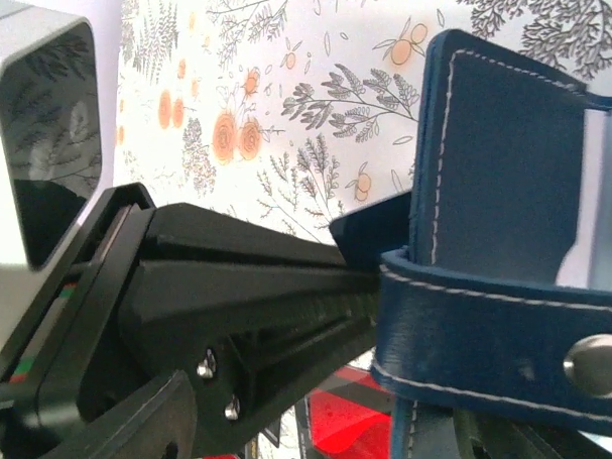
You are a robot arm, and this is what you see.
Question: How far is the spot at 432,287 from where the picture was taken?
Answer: About 0.067 metres.

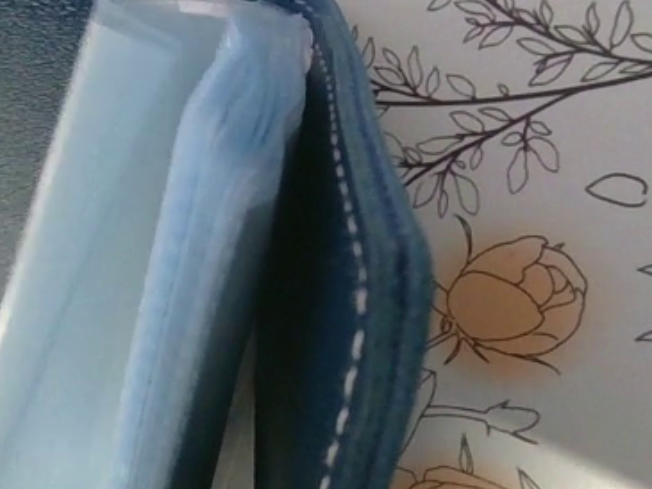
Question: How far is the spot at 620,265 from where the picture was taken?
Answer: About 0.096 metres.

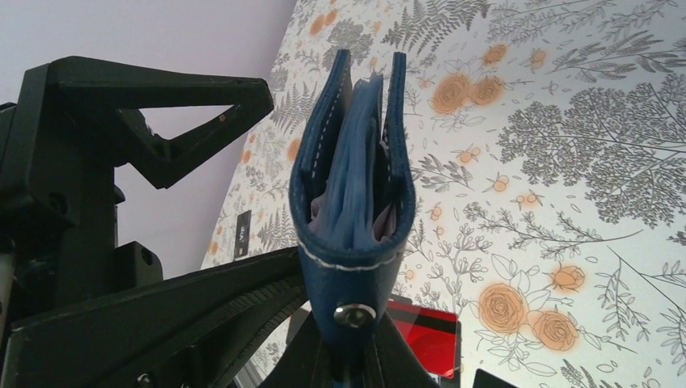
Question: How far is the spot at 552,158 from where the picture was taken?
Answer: About 0.281 metres.

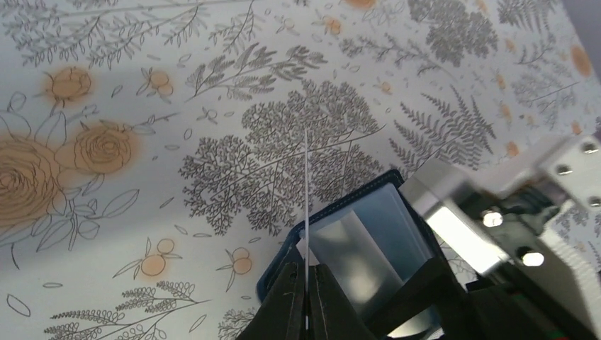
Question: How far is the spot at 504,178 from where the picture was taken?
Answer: About 0.105 metres.

